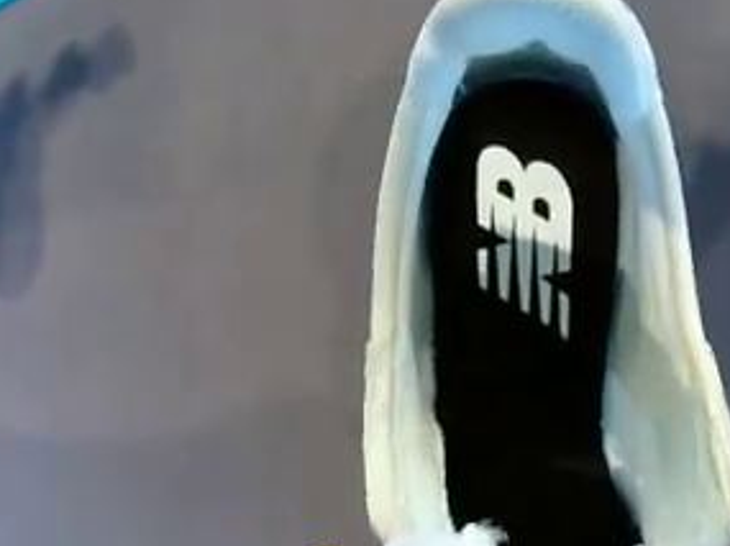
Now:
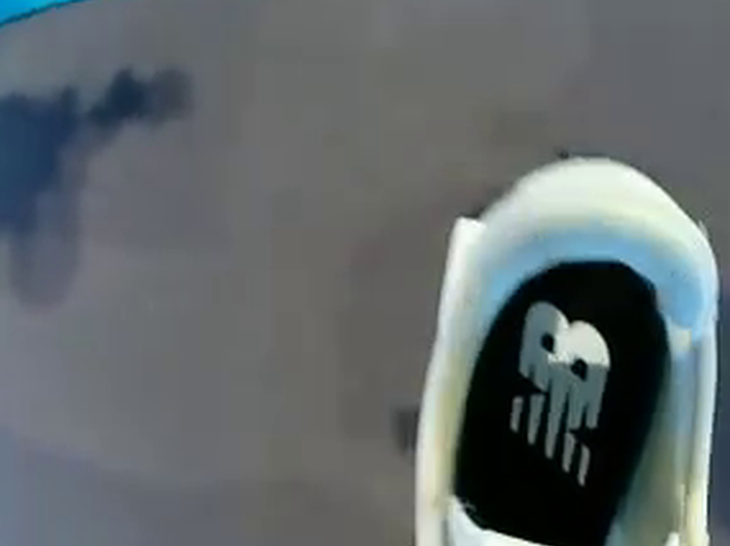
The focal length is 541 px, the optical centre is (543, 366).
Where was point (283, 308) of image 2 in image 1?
[248, 237]
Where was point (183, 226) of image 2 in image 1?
[141, 180]
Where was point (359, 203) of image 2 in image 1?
[312, 117]
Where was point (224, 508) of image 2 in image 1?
[218, 459]
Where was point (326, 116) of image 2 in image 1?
[269, 42]
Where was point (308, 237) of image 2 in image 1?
[265, 160]
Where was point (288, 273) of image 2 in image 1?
[249, 200]
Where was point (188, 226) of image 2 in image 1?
[146, 179]
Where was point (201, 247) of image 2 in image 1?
[160, 195]
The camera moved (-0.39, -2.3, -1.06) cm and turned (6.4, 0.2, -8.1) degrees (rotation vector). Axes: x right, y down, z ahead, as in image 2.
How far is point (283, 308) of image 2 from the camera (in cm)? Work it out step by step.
In image 1: (248, 237)
Lens distortion: too large to triangulate
Depth by eye ≈ 20.7 cm
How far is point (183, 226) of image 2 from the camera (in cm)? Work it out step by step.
In image 1: (141, 180)
Lens distortion: too large to triangulate
Depth by eye ≈ 19.8 cm
